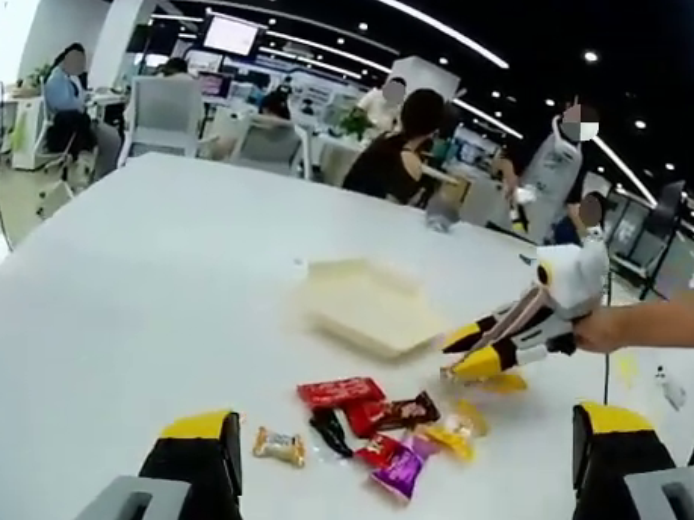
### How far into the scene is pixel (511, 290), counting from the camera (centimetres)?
71.7 cm

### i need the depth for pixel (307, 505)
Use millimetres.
188 mm

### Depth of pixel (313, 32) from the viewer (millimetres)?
5010 mm

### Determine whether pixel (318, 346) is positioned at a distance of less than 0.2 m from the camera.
no

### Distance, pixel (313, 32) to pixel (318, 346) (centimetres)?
646.3 cm

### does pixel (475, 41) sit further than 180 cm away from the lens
yes

